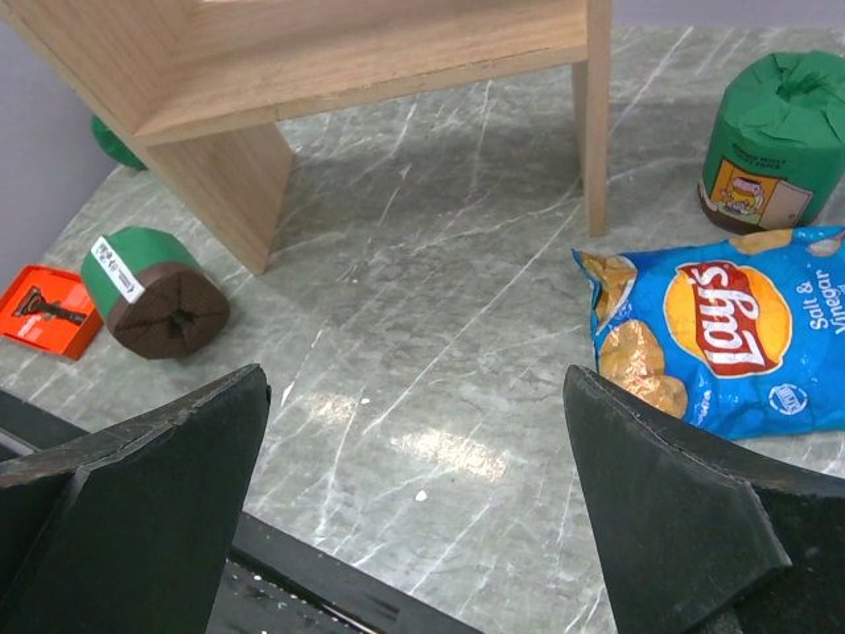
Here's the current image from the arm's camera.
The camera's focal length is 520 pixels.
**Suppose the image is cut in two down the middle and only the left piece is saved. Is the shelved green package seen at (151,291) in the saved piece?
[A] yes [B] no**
[A]

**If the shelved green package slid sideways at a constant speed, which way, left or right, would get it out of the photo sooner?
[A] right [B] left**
[B]

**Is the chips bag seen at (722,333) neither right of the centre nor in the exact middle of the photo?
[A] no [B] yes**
[A]

